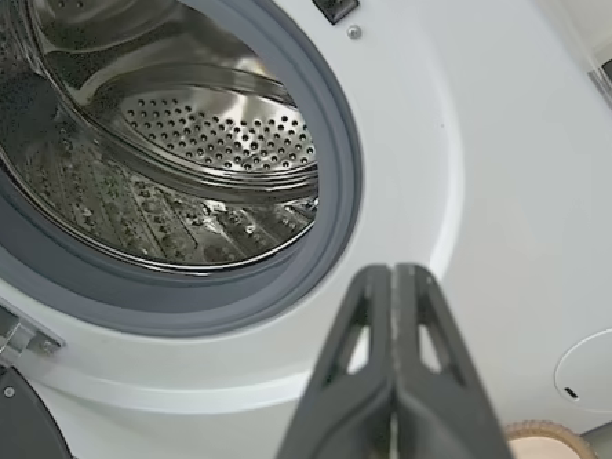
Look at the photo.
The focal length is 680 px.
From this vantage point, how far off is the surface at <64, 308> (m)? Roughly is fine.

0.62 metres

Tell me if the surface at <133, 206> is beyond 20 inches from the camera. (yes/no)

Yes

